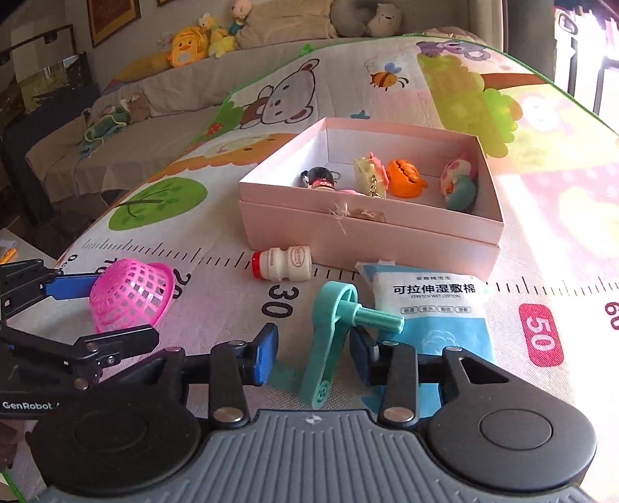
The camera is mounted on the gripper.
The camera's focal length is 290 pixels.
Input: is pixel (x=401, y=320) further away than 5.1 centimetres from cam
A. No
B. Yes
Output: B
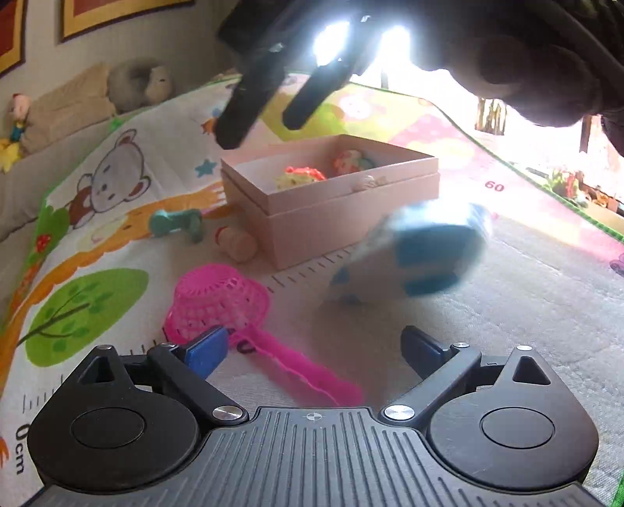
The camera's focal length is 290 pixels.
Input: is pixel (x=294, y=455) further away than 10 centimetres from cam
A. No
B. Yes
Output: A
